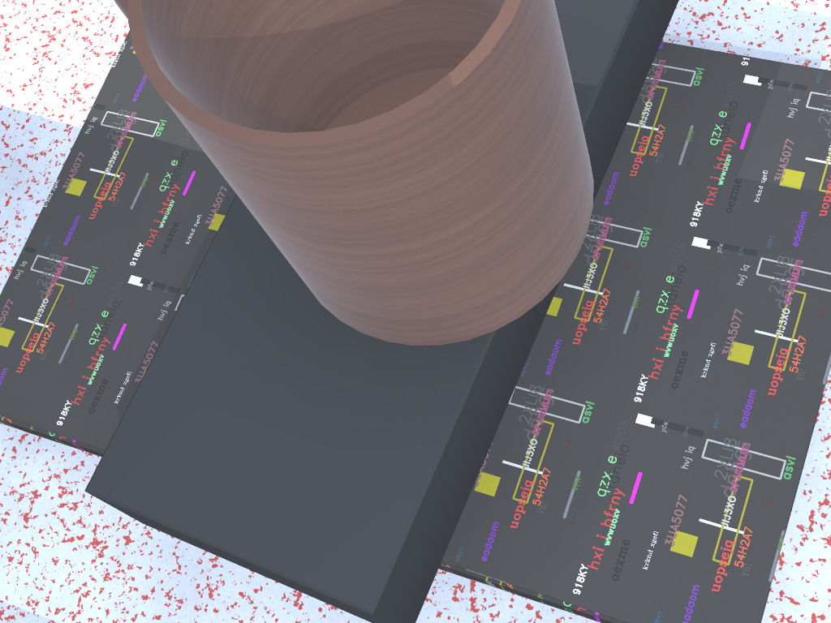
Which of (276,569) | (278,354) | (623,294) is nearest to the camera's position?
(276,569)

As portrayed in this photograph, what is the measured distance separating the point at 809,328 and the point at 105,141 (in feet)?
0.748

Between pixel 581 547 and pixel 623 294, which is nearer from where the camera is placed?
pixel 581 547

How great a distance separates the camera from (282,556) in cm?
31.2

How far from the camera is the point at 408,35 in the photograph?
0.337 meters

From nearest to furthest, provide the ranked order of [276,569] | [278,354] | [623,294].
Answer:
[276,569], [278,354], [623,294]

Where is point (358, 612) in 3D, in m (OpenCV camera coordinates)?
(-0.014, 0.074, 0.317)

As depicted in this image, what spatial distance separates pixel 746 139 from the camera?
1.208 ft

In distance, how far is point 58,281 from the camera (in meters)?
0.404

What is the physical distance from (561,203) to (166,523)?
126 mm

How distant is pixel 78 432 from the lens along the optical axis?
0.382 meters

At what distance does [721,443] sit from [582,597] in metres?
0.054

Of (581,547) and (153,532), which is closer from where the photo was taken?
(581,547)

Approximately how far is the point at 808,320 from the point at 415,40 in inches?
5.03

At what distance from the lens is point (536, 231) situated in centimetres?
29.5

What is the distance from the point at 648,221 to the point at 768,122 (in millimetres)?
45

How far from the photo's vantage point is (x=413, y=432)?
12.47 inches

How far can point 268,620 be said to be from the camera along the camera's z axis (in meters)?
0.356

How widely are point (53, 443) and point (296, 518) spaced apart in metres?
0.113

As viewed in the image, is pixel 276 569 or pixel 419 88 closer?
pixel 276 569

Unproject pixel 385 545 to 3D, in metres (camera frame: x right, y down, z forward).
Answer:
(-0.007, 0.056, 0.308)

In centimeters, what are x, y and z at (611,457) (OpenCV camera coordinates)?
(5.2, 3.9, 34.2)

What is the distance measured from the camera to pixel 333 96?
1.134ft
